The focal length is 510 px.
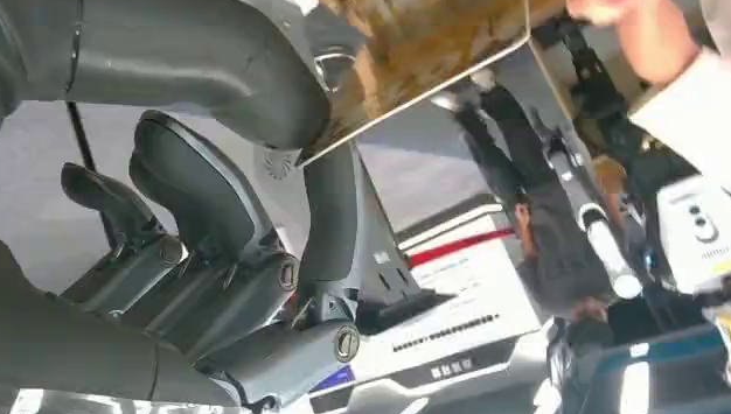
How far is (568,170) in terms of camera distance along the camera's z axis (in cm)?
202.8

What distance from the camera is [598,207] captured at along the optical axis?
195.9 cm

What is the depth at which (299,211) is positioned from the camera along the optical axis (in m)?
1.39

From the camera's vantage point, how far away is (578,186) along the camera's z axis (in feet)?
6.55

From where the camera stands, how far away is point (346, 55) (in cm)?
225.4
